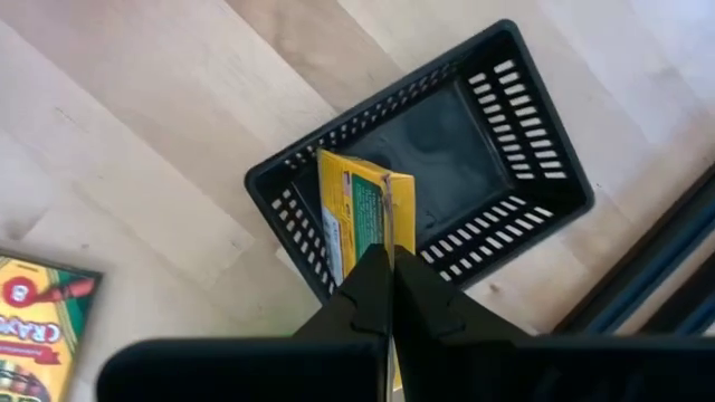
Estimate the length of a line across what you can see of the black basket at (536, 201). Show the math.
Actual size ~ 11.6 cm
Edges: (374, 95), (484, 278)
Apparent size = sqrt((484 - 374)**2 + (278 - 95)**2) = 214 px
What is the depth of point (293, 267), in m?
0.236
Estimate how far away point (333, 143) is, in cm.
20.1
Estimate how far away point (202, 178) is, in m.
0.221
